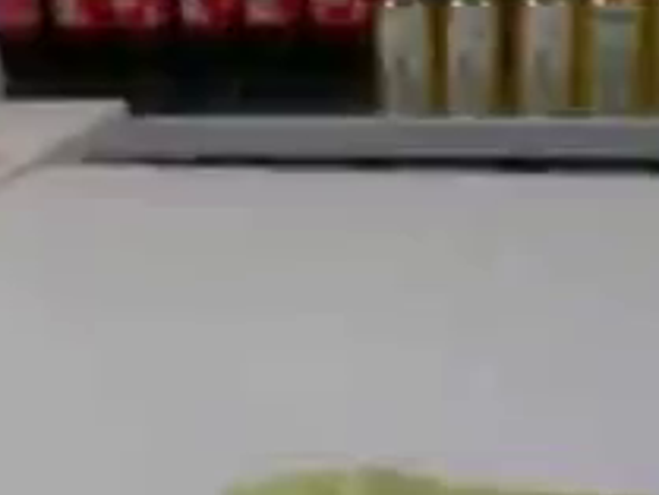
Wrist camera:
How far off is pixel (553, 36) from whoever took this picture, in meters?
approx. 1.076 meters
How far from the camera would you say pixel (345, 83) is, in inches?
approx. 44.6 inches
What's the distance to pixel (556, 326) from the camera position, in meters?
approx. 0.403 meters
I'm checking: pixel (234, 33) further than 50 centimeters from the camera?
yes
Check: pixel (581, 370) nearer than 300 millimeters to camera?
no
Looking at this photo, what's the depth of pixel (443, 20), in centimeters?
approx. 109.4 centimeters
